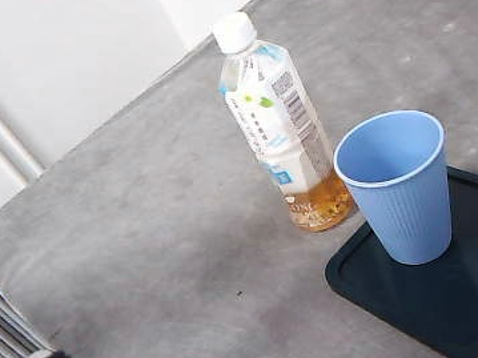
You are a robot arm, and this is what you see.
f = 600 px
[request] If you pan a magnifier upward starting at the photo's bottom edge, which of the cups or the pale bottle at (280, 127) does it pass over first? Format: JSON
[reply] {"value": "the cups"}
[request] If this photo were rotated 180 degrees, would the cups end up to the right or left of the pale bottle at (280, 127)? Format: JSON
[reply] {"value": "left"}
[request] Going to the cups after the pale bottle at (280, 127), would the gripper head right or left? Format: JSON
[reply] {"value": "right"}
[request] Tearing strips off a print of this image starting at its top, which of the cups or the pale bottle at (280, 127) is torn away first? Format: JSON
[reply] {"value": "the pale bottle"}
